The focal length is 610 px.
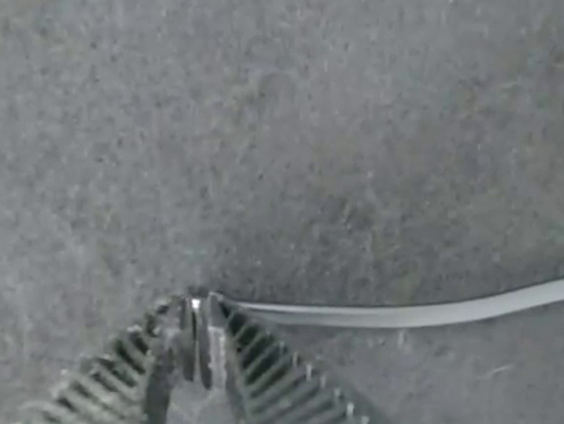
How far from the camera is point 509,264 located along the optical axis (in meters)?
0.137

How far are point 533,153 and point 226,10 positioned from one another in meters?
0.071

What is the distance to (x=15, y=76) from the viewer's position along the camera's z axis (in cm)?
12.0

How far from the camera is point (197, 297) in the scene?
0.128m

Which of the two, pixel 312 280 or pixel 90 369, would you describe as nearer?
pixel 90 369

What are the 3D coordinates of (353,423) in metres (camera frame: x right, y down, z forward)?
(0.011, 0.032, 0.093)

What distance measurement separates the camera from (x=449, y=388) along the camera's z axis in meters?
0.140

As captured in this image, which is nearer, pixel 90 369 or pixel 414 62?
pixel 90 369

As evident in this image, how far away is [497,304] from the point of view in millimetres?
138

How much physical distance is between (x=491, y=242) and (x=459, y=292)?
0.50 inches

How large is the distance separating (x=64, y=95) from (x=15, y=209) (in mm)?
26

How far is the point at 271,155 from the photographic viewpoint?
0.128 meters

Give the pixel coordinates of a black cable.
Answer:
(464, 310)

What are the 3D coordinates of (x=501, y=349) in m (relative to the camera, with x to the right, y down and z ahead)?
(0.049, 0.031, 0.140)

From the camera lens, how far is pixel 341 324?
0.135 m

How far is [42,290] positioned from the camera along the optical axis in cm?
12.7

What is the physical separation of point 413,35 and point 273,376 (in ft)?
0.242
